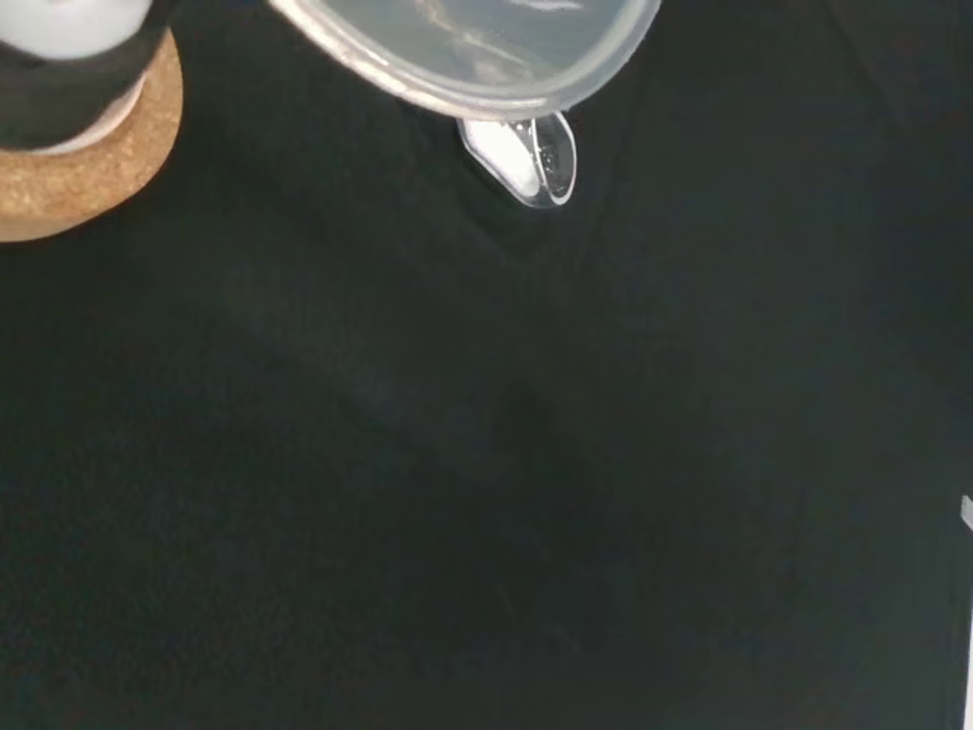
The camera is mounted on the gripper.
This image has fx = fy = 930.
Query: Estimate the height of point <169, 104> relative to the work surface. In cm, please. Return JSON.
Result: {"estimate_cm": 2.9}
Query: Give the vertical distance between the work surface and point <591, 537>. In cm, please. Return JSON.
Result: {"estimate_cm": 0.0}
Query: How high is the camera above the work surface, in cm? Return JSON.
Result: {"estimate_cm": 24.3}
